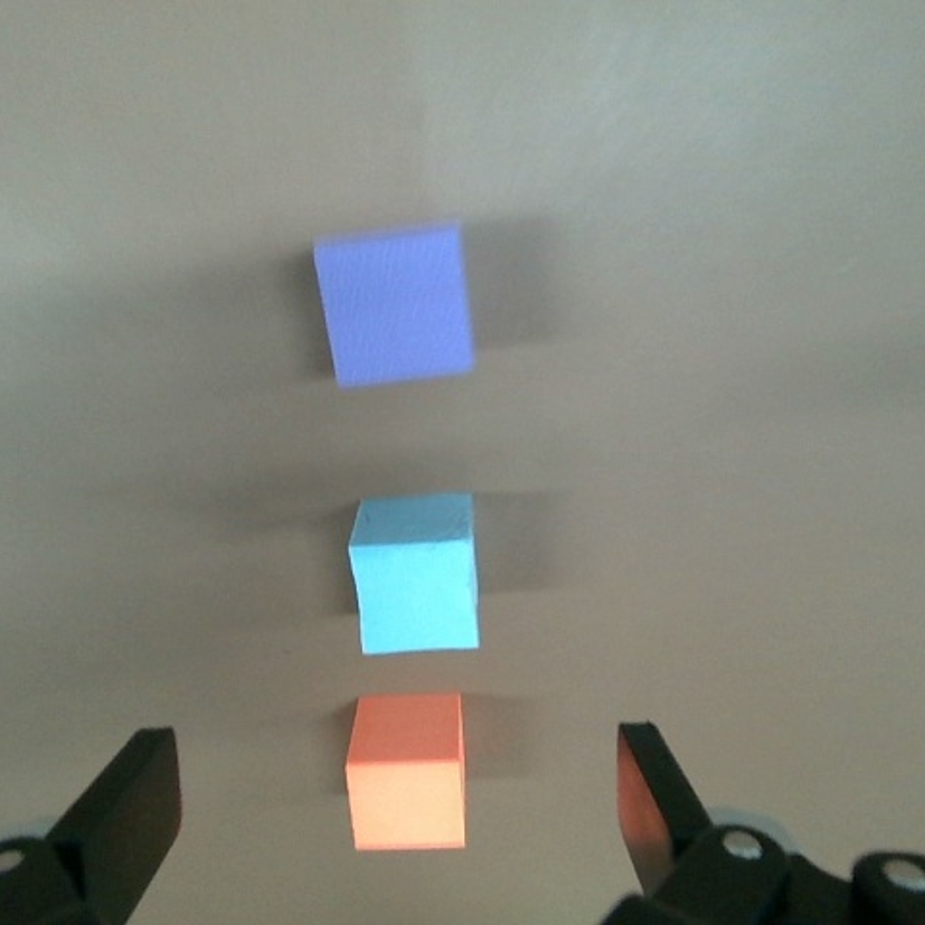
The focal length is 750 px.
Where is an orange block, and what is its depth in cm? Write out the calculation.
Pixel: (407, 771)
Opposite edges: (405, 694), (405, 848)
Apparent span = 848 − 694 = 154 px
True span ≈ 8.3 cm
Depth = focal length × true span ÷ apparent span = 750 × 8.3 ÷ 154 = 40.4 cm
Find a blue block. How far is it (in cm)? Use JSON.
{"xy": [415, 573], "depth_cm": 34.6}
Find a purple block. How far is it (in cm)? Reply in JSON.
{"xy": [394, 301], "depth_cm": 30.1}
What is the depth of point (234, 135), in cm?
33.8
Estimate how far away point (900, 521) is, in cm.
40.0
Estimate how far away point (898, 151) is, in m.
0.334
